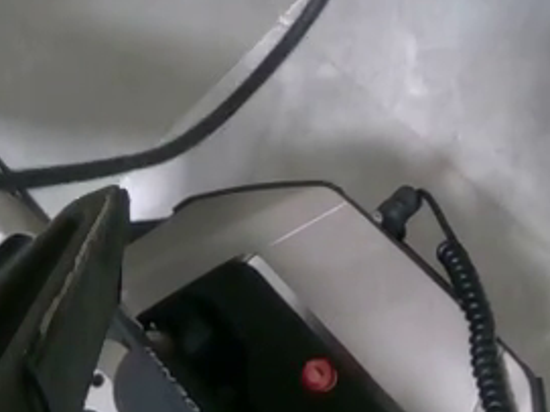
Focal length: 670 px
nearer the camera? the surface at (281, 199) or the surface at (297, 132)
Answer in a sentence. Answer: Between the surface at (297, 132) and the surface at (281, 199), the nearer to the camera turns out to be the surface at (281, 199).
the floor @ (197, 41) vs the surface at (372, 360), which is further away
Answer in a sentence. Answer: Between the floor @ (197, 41) and the surface at (372, 360), the more distant from the lens is the floor @ (197, 41).
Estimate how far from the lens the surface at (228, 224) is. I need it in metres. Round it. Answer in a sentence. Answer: Along the camera's viewing axis, the surface at (228, 224) is 0.69 m out.
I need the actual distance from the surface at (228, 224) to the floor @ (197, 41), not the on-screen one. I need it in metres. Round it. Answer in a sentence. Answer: The estimated distance from the floor @ (197, 41) to the surface at (228, 224) is 0.47 m.
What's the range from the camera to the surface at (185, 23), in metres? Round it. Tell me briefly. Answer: The surface at (185, 23) sits 1.02 m from the camera.
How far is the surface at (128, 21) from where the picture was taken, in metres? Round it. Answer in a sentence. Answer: The surface at (128, 21) has a depth from the camera of 0.96 m.
